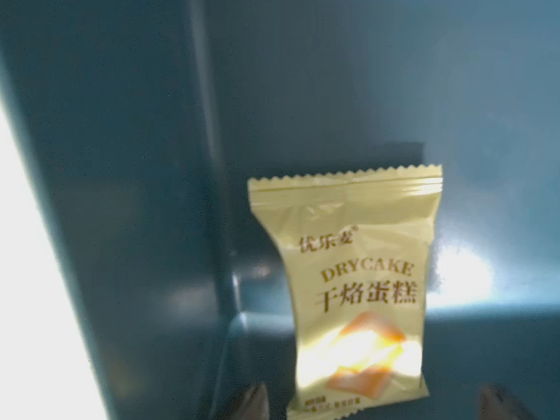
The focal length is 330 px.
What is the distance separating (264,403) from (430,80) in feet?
0.342

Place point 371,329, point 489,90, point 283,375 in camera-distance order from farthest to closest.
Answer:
point 283,375
point 371,329
point 489,90

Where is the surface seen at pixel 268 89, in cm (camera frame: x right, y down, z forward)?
(-0.3, -3.6, 10.8)

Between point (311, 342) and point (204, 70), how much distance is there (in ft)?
0.300

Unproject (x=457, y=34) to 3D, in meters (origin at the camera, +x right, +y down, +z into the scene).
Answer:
(0.055, -0.052, 0.093)

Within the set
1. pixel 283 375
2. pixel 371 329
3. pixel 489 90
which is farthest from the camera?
pixel 283 375

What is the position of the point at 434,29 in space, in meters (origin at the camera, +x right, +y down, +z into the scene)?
(0.048, -0.053, 0.093)

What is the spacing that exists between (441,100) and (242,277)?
9.4cm

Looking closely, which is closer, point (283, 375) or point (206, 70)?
point (206, 70)

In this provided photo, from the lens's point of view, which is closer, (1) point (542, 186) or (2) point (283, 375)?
(1) point (542, 186)

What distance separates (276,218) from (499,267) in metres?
0.089

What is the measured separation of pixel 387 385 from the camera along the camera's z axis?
125mm

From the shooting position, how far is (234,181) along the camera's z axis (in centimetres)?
12.0

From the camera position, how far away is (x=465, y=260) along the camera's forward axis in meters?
0.118

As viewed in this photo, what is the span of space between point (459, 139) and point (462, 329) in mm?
74

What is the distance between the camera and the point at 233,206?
123 mm

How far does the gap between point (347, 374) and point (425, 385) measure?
3.6 centimetres

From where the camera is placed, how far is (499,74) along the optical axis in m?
0.094

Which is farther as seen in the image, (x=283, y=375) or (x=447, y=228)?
(x=283, y=375)

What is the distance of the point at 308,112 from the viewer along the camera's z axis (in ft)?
0.355

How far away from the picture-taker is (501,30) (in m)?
0.090

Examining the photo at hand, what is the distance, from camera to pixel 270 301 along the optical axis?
0.134m

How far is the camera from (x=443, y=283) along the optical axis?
4.80 inches
